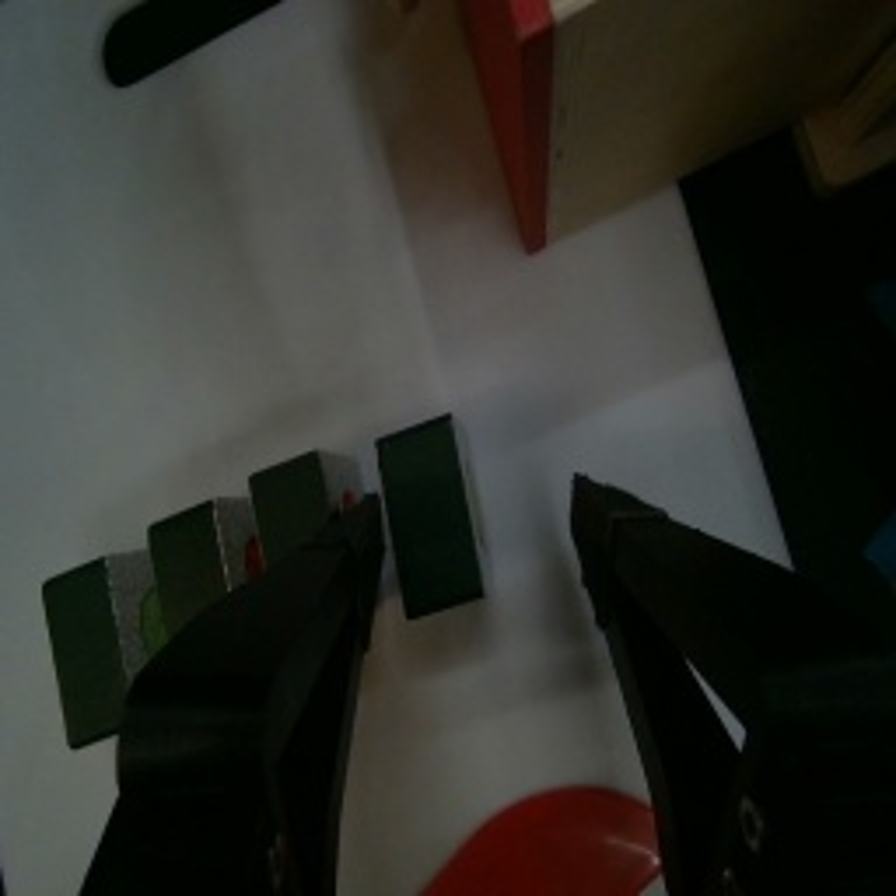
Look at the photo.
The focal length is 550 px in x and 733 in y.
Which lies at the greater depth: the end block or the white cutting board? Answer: white cutting board
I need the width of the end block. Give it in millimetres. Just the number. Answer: 19
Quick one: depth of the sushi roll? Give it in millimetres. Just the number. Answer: 136
